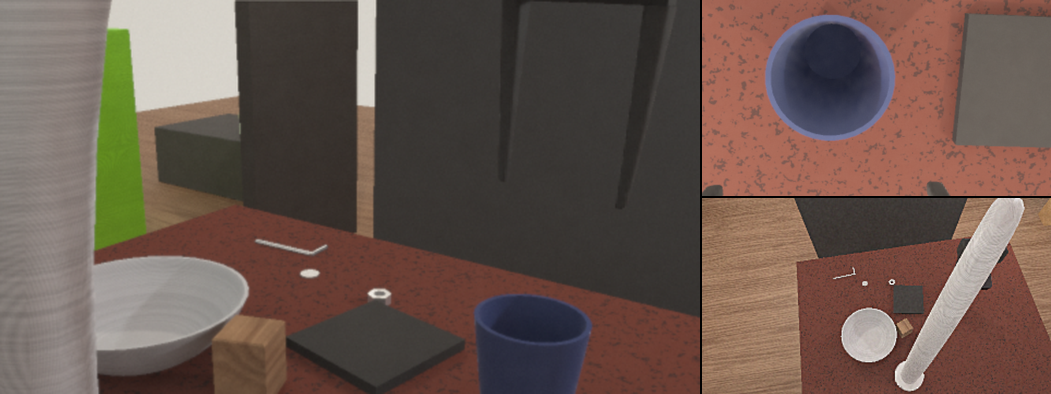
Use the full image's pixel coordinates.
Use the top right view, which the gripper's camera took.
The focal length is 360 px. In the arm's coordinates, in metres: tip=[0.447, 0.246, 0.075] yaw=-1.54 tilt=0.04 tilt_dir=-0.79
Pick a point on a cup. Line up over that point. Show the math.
Cup: at (829, 77)
Going straight down, the gripper lands at: (832, 76)
Offset right in the image ≈ -0.002 m
Offset up in the image ≈ -0.001 m
Image right, in the arm's axes = (cos(yaw), sin(yaw)) = (cos(-1.54), sin(-1.54)) = (0.031, -1.000)
Image up, in the arm's axes = (-sin(yaw), cos(yaw)) = (1.000, 0.031)
Move = offset right × image right + offset up × image up = -0.002 × (0.031, -1.000) + (-0.001) × (1.000, 0.031) = (-0.001, 0.002) m
Goal = tip + move = (0.447, 0.246) + (-0.001, 0.002) = (0.446, 0.248) m
Distance to move = √((-0.001)² + 0.002²) = 0.002 m
Already lined up (within 0.02 m)? 0.002 < 0.02, so yes
